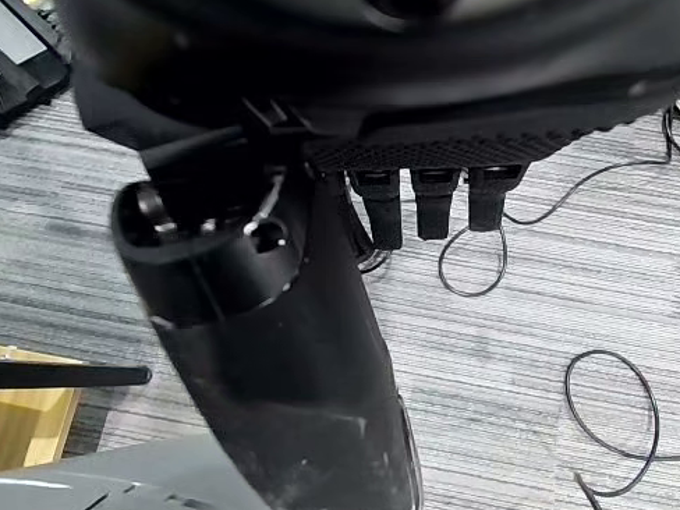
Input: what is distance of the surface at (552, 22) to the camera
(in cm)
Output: about 4.4 centimetres
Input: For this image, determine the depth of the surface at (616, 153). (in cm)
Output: about 64.0 centimetres
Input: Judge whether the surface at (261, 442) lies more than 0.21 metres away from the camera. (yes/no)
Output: no
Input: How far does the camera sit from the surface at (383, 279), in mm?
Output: about 620 millimetres
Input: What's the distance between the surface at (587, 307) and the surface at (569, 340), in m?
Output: about 0.057 metres
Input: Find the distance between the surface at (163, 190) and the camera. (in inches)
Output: about 2.6 inches
